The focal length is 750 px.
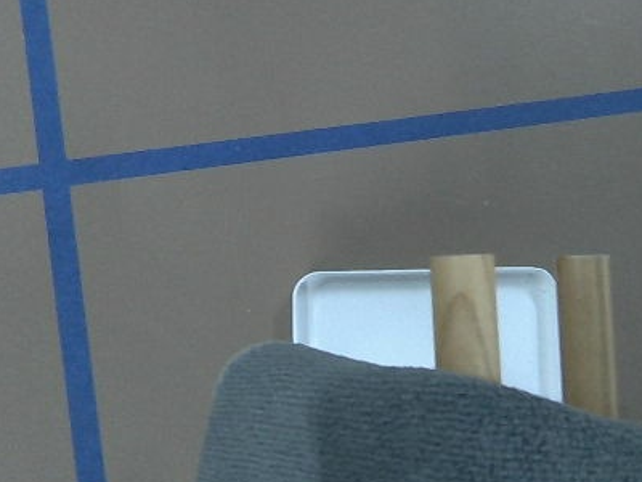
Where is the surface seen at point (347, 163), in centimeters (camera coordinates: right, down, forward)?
(1.1, -3.1, 30.1)

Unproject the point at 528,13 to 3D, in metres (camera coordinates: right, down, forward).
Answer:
(0.089, -0.097, 0.309)

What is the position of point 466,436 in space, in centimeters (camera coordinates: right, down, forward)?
(3.0, 4.1, 15.7)

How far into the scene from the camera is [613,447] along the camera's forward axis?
156 mm

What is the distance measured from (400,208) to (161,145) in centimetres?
9.8

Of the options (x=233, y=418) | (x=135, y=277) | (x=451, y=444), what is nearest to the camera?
(x=451, y=444)

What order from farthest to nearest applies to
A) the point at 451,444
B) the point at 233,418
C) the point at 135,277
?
the point at 135,277
the point at 233,418
the point at 451,444

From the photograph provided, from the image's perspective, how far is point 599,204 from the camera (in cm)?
30.6

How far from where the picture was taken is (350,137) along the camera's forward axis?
30.1 cm

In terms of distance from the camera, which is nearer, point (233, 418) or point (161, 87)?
point (233, 418)

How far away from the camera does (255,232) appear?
297 millimetres

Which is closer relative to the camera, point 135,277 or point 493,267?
point 493,267

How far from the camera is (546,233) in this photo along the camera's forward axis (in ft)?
0.996

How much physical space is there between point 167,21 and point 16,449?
17.2cm

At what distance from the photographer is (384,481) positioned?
16.4 centimetres

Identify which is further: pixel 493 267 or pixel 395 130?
pixel 395 130

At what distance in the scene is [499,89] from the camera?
0.306m

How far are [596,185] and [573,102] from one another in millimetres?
37

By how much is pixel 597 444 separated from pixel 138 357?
0.611 feet

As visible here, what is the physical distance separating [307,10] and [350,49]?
0.078 feet

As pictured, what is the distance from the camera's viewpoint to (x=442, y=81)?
0.305 m

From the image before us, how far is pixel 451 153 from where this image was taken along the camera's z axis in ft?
0.995

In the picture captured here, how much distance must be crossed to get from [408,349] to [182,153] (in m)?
0.118
